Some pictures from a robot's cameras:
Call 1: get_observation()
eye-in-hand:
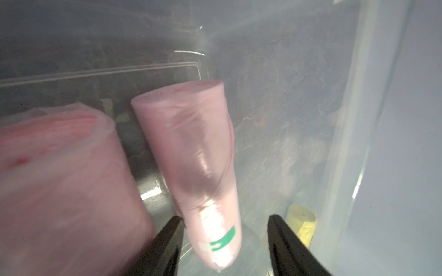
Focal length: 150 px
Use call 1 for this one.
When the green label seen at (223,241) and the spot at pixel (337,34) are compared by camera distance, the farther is the spot at pixel (337,34).
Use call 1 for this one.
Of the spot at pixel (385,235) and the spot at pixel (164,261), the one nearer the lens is the spot at pixel (164,261).
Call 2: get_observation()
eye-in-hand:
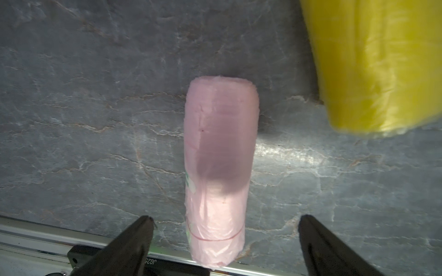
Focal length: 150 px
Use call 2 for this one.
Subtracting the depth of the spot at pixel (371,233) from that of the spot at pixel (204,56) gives -48 millimetres.
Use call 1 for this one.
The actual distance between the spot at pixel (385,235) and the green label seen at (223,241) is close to 531 millimetres.
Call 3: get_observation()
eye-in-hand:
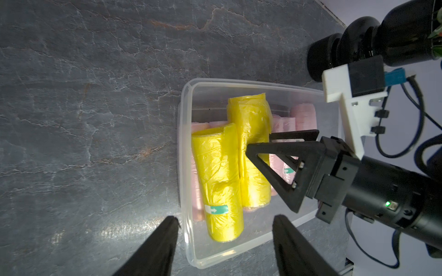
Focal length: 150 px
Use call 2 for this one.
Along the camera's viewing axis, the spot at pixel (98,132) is 147 millimetres out.
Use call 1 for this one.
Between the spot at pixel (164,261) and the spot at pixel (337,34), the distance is 342 millimetres.
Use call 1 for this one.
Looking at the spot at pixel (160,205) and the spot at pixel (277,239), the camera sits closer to the spot at pixel (277,239).
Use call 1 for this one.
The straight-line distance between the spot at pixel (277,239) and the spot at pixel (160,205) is 86 millimetres.
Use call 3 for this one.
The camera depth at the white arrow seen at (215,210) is 177 millimetres.
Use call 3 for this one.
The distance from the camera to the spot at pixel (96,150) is 194 millimetres.
